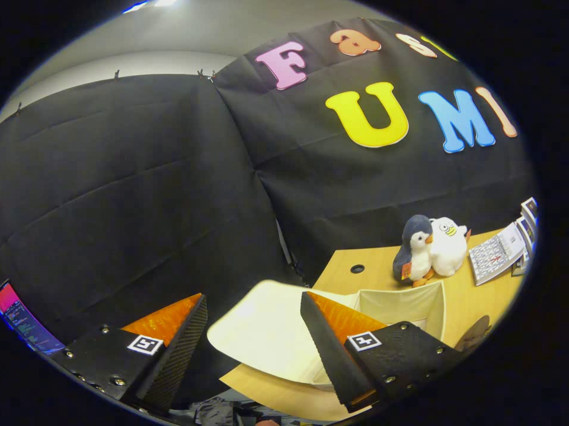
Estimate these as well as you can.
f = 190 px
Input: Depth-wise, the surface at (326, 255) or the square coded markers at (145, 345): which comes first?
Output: the square coded markers at (145, 345)
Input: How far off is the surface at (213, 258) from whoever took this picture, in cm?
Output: 69.8 centimeters
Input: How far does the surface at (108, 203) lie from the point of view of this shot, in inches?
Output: 16.0 inches
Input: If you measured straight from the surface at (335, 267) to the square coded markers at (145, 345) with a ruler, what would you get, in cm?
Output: 77.6 centimeters
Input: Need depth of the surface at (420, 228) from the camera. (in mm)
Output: 426 millimeters
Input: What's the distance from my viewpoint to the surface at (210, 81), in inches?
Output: 33.4 inches
